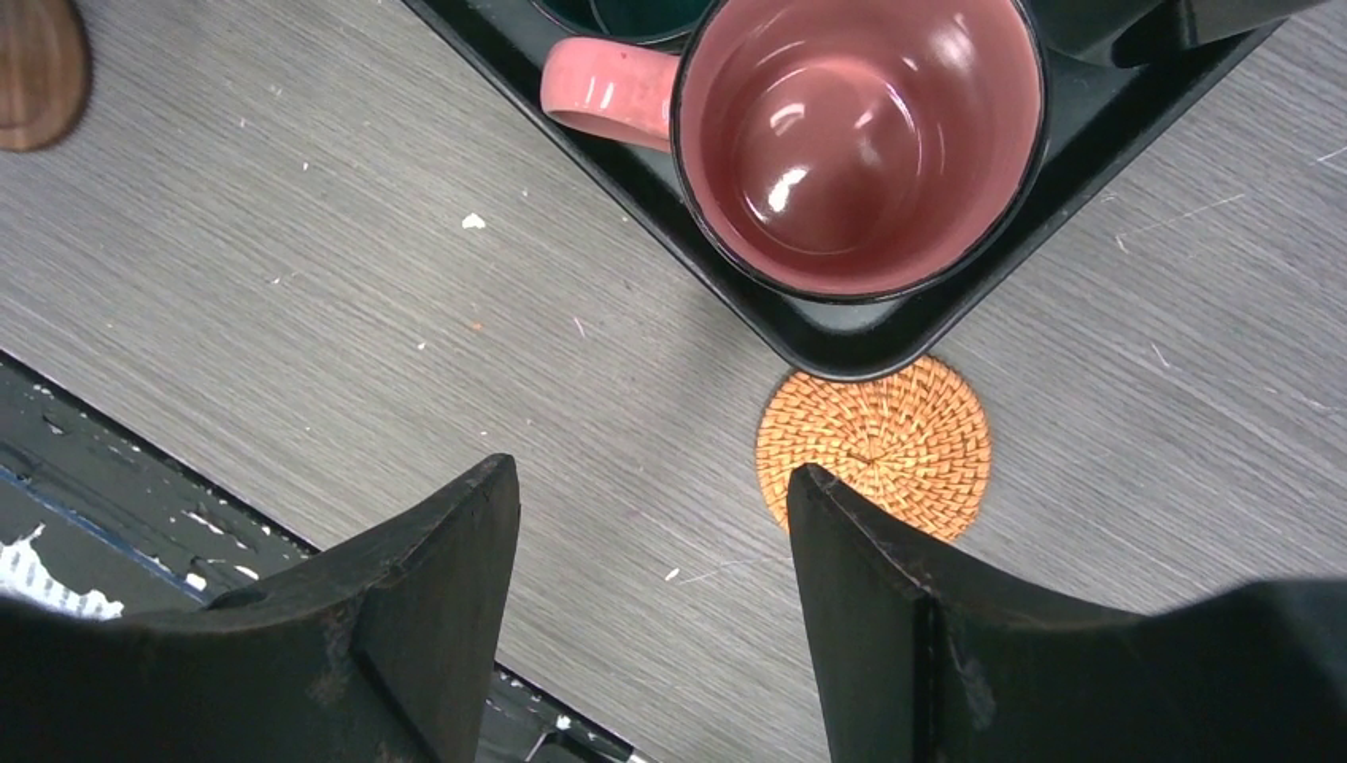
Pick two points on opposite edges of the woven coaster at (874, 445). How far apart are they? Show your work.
Real size ≈ 9.6 cm
Opposite edges: (757, 438), (990, 452)
Size in pixels = √((990 - 757)² + (452 - 438)²) = 233 px
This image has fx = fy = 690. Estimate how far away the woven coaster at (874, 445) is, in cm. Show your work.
Distance from the camera = focal length × real size / size in pixels = 690 × 9.6 / 233 = 28.4 cm
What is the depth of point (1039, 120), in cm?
15.4
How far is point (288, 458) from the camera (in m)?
0.35
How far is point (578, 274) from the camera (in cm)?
30.1
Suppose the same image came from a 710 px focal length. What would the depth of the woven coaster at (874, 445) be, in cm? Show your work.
Distance from the camera = focal length × real size / size in pixels = 710 × 9.6 / 233 = 29.3 cm
